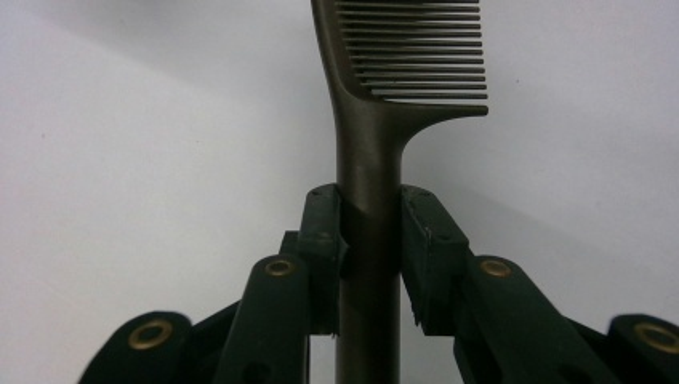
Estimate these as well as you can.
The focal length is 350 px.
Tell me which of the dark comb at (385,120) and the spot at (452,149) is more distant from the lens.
The spot at (452,149)
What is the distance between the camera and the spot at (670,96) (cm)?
15.4 centimetres
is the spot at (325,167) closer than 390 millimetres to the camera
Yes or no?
Yes
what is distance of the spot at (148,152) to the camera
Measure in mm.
177 millimetres
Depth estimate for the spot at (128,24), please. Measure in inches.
7.6 inches
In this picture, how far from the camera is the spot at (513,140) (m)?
0.158 metres
